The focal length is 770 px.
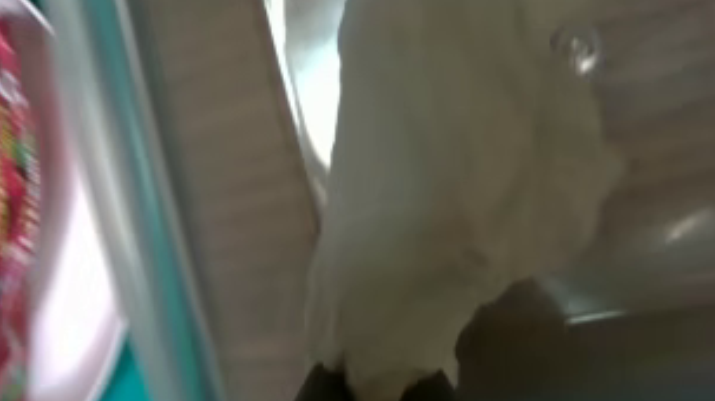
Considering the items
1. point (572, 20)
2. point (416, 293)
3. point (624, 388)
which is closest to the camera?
point (416, 293)

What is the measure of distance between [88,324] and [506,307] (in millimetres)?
125

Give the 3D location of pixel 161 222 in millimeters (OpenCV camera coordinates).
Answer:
(-58, 6, 232)

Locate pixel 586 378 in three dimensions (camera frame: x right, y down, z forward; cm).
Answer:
(6.9, 5.3, 23.4)

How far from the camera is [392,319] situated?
3.62 inches

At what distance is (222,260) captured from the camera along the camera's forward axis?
240 millimetres

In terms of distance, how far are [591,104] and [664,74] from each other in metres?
0.023

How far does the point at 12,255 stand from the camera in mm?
227

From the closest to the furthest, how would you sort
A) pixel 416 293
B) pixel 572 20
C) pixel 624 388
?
pixel 416 293 → pixel 572 20 → pixel 624 388

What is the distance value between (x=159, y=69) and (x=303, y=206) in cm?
6.0

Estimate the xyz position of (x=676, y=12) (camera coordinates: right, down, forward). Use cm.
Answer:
(9.1, -5.4, 21.2)

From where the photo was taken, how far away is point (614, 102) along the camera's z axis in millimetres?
218

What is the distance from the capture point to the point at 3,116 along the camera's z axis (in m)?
0.220

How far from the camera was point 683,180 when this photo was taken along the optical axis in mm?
220

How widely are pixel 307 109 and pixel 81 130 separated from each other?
0.065 m

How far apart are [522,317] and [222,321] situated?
9.2 cm

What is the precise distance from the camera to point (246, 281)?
0.791 feet

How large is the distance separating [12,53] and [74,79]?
22 millimetres

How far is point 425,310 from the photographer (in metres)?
0.094

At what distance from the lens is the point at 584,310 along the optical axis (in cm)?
23.0

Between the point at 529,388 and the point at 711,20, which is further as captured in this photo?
the point at 529,388

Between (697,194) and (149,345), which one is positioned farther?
(149,345)

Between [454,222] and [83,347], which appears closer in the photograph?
[454,222]
